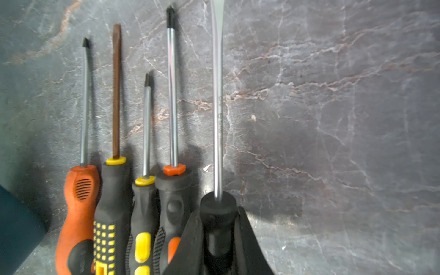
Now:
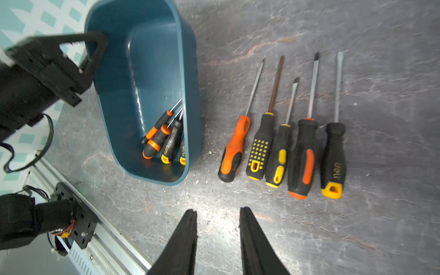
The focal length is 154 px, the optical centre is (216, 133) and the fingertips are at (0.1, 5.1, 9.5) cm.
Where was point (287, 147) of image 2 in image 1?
[153, 221]
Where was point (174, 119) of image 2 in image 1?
out of view
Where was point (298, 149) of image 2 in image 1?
[158, 237]
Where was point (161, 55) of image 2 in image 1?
out of view
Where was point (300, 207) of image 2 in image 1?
out of view
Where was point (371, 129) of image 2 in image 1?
[283, 166]
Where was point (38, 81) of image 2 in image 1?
out of view
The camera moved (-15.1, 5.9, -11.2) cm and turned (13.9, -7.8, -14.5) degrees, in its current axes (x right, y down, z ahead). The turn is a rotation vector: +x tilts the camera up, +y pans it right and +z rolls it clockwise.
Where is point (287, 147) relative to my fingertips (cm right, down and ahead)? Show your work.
Same point in image 1: (153, 221)
Lens distortion: small
With the camera's turn undone = (153, 221) rotated by (-13.9, 7.8, 14.5) degrees = (141, 252)
Shift in x = 141 - 287 = -146 px
Pixels from centre = 141 - 216 = -75 px
Depth = (focal length * move right - pixels from centre * move ahead) / shift = (154 * (-15.1) - (-75) * (-11.2)) / (-146) = (-2325.4 - 840) / (-146) = -3165.4 / (-146) = 21.7 cm
Right of the camera ≈ 10.0 cm
Down from the camera ≈ 1.8 cm
From the fingertips = (right, down, depth) - fingertips = (10.0, 1.8, 21.7) - (0.1, 5.1, 9.5) = (9.9, -3.3, 12.2) cm
Between the fingers? no
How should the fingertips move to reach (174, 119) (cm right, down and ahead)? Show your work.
Same point in image 1: out of view, so can't triangulate
Depth ≈ 27.7 cm
Right of the camera ≈ -7.6 cm
Down from the camera ≈ -2.3 cm
From the fingertips = (right, down, depth) - fingertips = (-7.6, -2.3, 27.7) - (0.1, 5.1, 9.5) = (-7.7, -7.4, 18.2) cm
Between the fingers? no
